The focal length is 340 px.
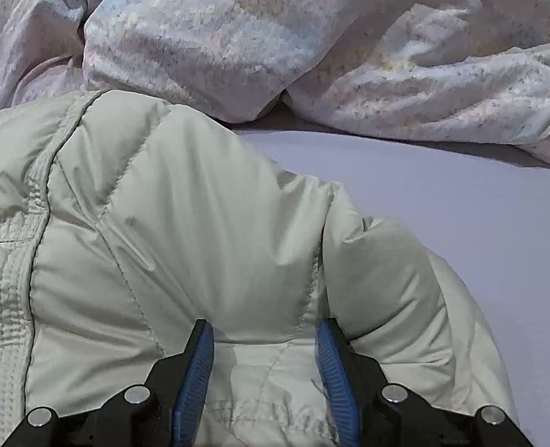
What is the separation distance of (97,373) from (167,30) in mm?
271

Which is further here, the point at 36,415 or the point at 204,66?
the point at 204,66

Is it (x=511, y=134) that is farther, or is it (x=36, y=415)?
(x=511, y=134)

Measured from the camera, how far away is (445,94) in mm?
261

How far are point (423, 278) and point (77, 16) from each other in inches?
15.57

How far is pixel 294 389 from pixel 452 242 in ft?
0.60

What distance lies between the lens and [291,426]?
0.312 ft

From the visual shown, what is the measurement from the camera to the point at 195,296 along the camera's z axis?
12.7 centimetres

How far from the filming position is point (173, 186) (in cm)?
13.2

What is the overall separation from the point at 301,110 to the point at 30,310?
0.28 m

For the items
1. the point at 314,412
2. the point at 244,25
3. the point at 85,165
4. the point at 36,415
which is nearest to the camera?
the point at 36,415

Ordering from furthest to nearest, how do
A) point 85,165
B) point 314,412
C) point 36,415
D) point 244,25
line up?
point 244,25 > point 85,165 > point 314,412 > point 36,415

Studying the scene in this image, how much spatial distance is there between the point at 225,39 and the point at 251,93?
5.5cm

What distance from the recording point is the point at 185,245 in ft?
0.42

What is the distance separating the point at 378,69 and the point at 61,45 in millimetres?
337

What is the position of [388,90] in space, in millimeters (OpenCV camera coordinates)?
(100, -119, 272)

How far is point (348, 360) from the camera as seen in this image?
0.09 meters

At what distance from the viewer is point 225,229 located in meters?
0.13

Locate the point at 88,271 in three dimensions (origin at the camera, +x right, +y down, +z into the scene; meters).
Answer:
(-0.079, 0.019, 0.126)

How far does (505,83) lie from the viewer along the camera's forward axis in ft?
0.83

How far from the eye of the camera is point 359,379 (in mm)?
83

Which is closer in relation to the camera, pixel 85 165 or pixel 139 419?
pixel 139 419

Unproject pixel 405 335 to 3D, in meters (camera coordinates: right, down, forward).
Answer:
(0.046, 0.039, 0.108)
